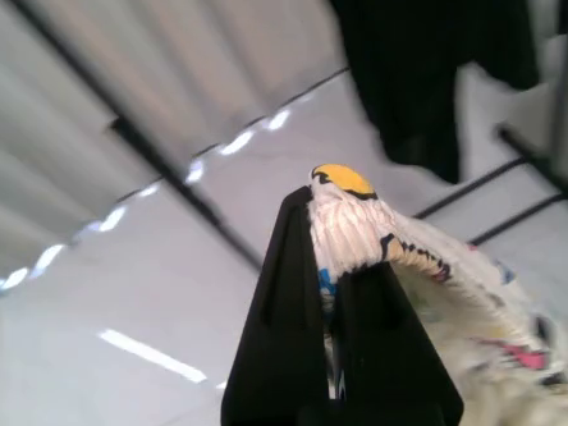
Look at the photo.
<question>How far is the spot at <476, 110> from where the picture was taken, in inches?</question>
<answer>Around 49.2 in</answer>
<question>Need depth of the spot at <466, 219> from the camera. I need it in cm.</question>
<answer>Around 110.9 cm</answer>
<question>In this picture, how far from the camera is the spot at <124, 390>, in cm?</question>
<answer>Around 120.4 cm</answer>
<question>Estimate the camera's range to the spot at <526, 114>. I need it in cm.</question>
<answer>Around 117.7 cm</answer>
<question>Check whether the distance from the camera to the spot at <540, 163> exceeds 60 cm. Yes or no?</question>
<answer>Yes</answer>
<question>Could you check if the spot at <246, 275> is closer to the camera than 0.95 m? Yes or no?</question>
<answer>No</answer>
